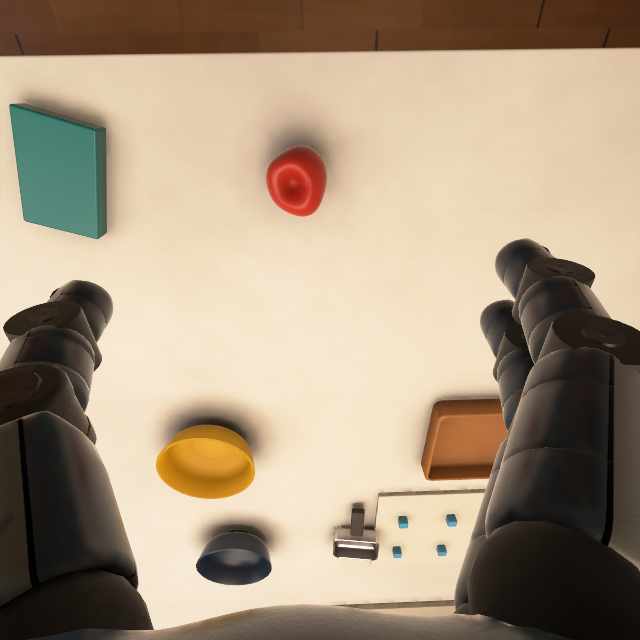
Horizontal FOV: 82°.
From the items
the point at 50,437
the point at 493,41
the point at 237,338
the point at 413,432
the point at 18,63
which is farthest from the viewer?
the point at 493,41

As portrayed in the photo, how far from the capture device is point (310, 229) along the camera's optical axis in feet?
1.108

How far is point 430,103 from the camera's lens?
0.287m

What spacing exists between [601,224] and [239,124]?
1.117ft

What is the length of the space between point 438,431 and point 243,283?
0.296 m

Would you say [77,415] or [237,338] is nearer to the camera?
[77,415]

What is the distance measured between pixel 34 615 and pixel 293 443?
1.552ft

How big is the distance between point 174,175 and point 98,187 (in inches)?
2.37

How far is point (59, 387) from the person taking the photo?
0.075m

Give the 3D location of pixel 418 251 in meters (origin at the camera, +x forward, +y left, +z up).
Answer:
(0.353, -0.095, 0.066)

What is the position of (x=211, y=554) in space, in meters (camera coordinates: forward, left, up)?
(0.612, 0.182, -0.394)

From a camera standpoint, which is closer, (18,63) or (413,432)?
(18,63)

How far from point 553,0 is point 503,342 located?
110.4cm

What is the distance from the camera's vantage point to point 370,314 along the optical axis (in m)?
0.389

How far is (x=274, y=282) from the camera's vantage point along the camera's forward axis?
366mm

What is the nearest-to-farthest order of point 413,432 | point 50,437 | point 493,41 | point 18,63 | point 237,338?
point 50,437
point 18,63
point 237,338
point 413,432
point 493,41

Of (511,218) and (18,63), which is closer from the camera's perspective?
(18,63)

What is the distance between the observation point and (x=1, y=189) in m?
0.311

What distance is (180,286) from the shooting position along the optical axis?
36.5 centimetres

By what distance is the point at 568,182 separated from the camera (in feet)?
1.057

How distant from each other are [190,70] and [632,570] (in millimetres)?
340

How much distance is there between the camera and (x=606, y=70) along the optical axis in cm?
27.8

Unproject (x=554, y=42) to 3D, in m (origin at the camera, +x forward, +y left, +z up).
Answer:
(0.853, -0.549, 0.649)
